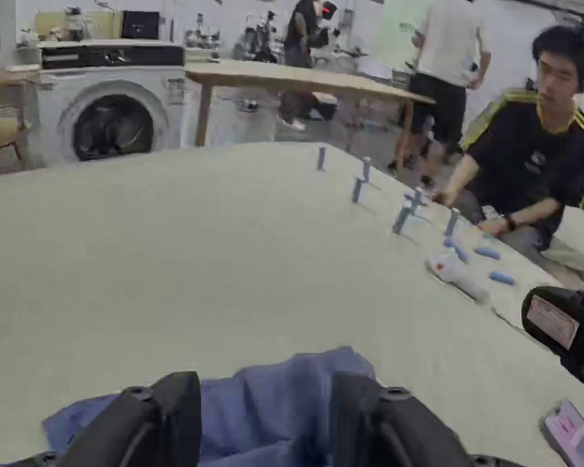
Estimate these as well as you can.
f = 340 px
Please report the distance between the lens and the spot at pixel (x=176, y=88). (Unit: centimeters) About 125.8 cm
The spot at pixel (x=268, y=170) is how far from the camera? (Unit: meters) About 0.883 m
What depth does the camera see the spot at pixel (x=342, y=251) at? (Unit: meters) About 0.613 m
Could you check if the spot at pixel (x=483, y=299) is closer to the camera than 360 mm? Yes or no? No
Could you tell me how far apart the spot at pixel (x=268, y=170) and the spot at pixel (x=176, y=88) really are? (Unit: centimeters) About 69.3 cm
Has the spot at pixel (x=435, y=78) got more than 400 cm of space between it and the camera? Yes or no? No
